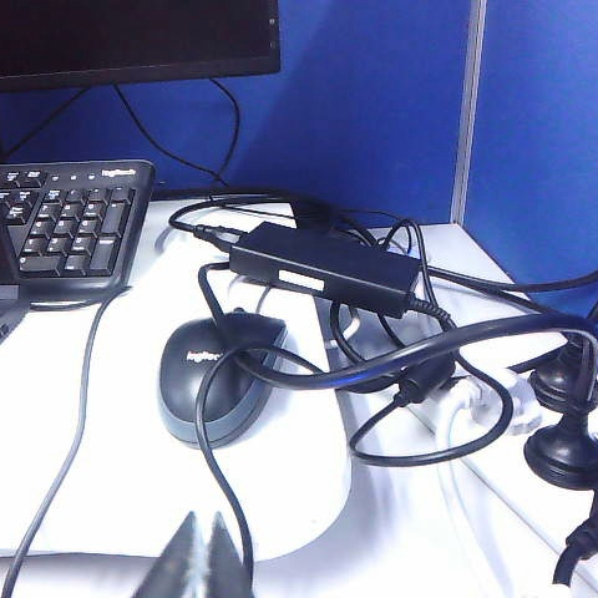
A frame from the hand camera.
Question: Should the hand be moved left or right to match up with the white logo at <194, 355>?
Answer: left

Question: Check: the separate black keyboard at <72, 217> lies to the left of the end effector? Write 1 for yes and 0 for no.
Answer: 1

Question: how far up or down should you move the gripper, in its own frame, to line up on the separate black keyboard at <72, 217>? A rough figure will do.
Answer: down 10 cm

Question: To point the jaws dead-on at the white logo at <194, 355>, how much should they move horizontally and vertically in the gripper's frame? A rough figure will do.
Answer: left 2 cm, then down 9 cm

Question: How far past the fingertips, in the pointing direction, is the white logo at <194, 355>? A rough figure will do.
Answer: 16 cm

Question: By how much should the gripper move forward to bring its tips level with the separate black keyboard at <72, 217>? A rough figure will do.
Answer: 36 cm

